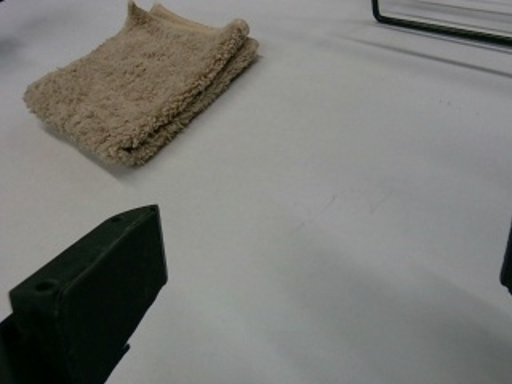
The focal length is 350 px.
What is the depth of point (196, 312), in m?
0.14
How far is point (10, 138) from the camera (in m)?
0.26
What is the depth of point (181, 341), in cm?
13.4
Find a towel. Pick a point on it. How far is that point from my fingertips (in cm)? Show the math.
Where the fingertips would meet: pixel (327, 212), depth ≈ 11.2 cm
Towel: pixel (141, 85), depth ≈ 22.9 cm
Forward = object depth - fingertip depth = 22.9 - 11.2 = 11.7 cm
Right of the fingertips ≈ -11.4 cm
Down from the fingertips ≈ -7.7 cm
Total distance = √(forward² + right² + down²) = √(11.7² + (-11.4)² + (-7.7)²) = 18.1 cm
